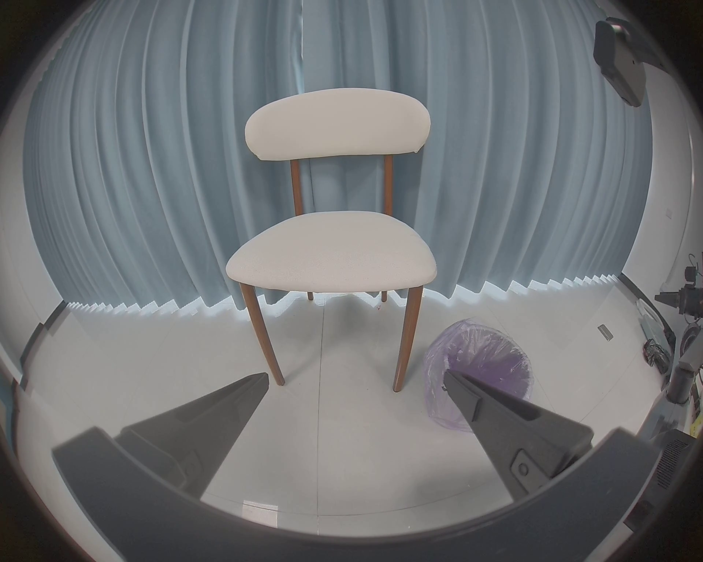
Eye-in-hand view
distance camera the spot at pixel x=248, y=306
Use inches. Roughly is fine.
14 in

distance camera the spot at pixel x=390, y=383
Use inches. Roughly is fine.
22 in

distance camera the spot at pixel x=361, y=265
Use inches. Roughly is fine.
12 in

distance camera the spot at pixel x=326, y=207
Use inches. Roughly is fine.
26 in

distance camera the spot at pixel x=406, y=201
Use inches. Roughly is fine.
25 in

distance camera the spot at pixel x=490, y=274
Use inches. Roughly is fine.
35 in

